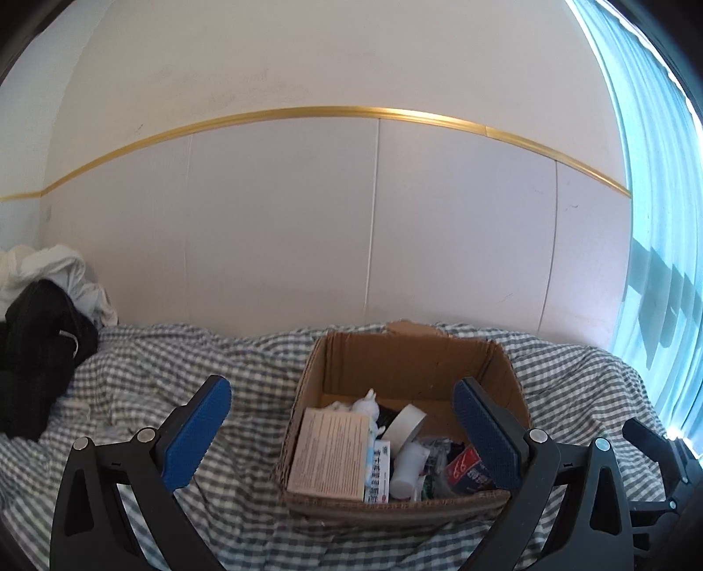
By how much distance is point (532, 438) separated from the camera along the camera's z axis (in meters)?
0.060

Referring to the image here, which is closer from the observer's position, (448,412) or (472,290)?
(448,412)

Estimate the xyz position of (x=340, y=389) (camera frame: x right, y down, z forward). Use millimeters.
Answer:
(-3, 149, 434)

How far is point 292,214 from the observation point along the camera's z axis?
0.472 meters

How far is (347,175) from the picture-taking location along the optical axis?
44.6 cm

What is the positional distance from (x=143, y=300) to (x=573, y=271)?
103.3cm

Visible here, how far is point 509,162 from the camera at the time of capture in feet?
1.329

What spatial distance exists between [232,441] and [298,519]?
166mm

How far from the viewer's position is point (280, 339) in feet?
1.510

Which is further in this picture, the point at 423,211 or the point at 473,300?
the point at 473,300

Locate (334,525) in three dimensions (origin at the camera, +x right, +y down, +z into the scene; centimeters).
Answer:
(-1.1, 29.2, 26.1)

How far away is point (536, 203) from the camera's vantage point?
1.375 ft

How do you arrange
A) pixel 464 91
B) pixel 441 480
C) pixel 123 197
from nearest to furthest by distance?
pixel 441 480 → pixel 464 91 → pixel 123 197

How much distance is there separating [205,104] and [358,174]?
385mm

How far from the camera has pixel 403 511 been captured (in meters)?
0.187

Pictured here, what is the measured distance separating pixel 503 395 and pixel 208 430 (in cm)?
35.8

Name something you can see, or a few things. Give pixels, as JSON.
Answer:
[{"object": "black garment", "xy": [35, 350]}]

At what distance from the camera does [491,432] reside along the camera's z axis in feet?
0.241
